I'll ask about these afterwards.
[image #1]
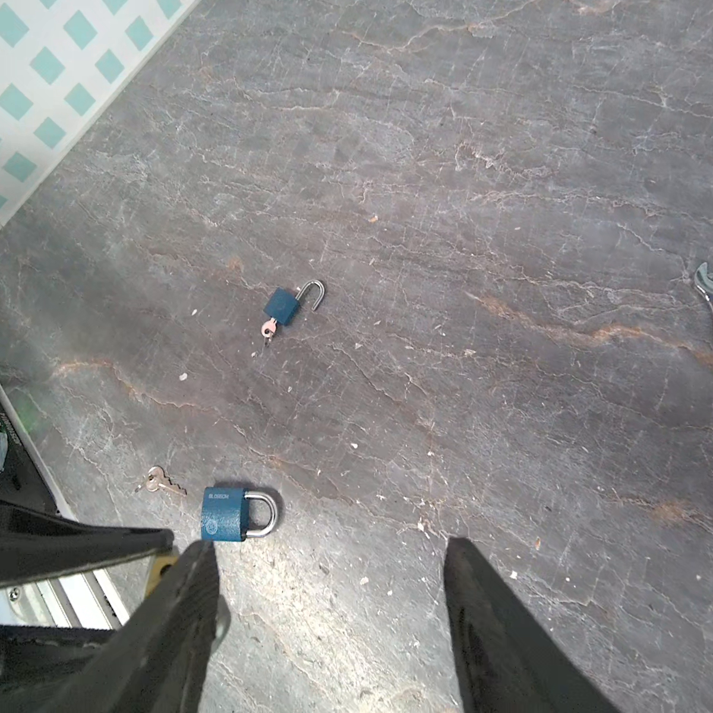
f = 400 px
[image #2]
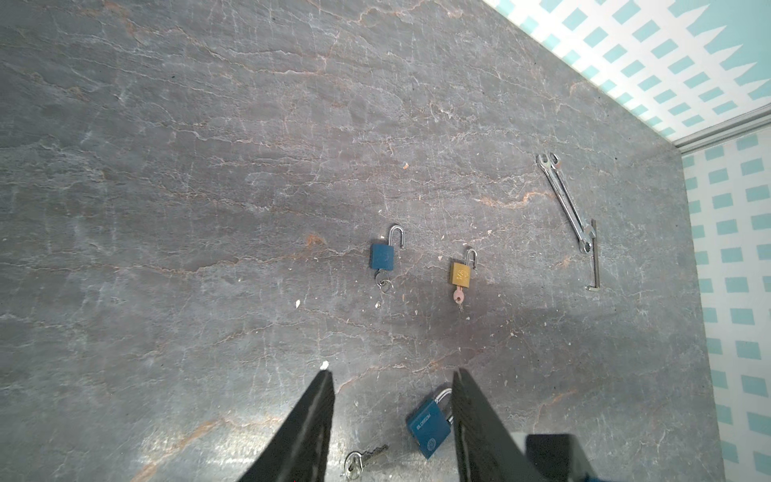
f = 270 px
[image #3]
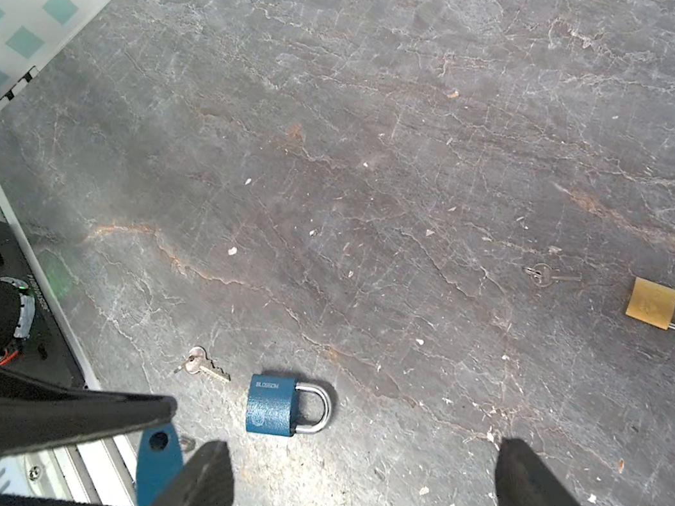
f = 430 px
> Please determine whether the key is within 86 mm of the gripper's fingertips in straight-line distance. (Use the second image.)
No
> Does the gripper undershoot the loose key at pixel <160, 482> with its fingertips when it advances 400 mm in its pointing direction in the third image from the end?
No
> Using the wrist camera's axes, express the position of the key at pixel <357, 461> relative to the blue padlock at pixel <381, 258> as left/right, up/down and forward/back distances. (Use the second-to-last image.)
Left 21 mm; down 171 mm; back 37 mm
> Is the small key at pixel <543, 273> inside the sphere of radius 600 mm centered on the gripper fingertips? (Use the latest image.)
Yes
